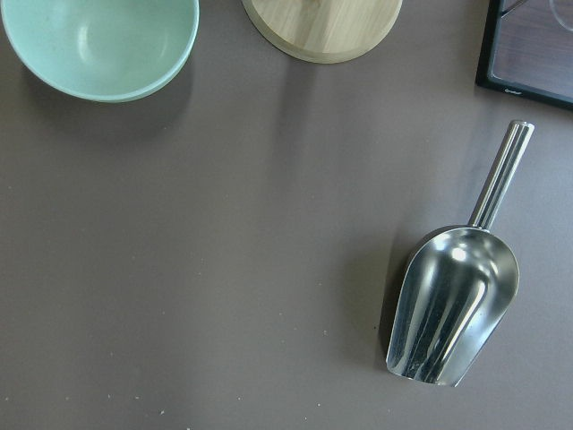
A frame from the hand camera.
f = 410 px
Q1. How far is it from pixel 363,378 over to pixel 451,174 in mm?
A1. About 204 mm.

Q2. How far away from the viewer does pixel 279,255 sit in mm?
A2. About 364 mm.

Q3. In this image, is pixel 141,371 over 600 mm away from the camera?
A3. No.

